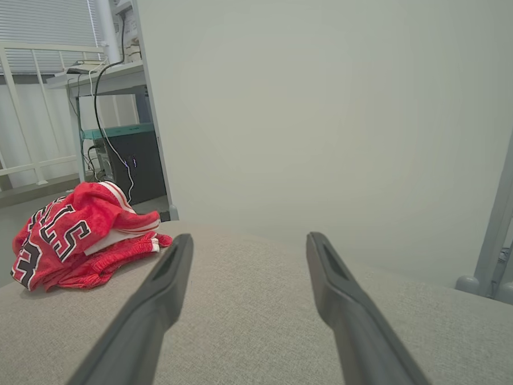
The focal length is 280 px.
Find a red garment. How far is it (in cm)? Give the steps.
Pixel: (85, 234)
Edges: (58, 199), (106, 281)
Size in the image = √((106 - 58)² + (281 - 199)²) = 95 px
Actual size ≈ 13.1 cm
Distance = focal length · actual size / size in the image = 280 · 13.1 / 95 = 38.6 cm
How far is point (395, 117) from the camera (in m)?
0.556
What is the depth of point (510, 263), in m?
0.519
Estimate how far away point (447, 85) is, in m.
0.489
